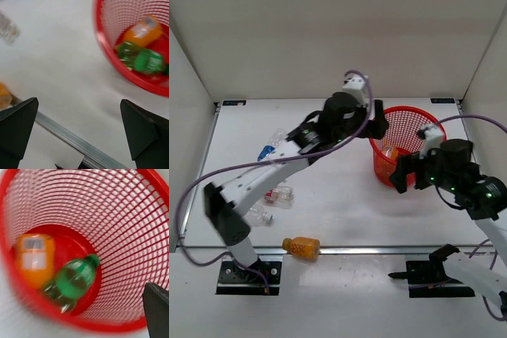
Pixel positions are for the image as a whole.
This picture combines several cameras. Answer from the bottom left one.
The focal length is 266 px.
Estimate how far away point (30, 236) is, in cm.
44.7
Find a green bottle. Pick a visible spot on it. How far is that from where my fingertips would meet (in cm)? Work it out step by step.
Where the fingertips would meet: pixel (69, 288), depth ≈ 14.9 cm
Green bottle: pixel (74, 279), depth ≈ 42.3 cm
Forward = object depth - fingertip depth = 42.3 - 14.9 = 27.4 cm
Right of the fingertips ≈ -0.2 cm
Down from the fingertips ≈ 1.7 cm
Straight-line distance = √(forward² + right² + down²) = √(27.4² + (-0.2)² + 1.7²) = 27.5 cm
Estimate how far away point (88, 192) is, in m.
0.47
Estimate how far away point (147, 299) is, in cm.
14.1
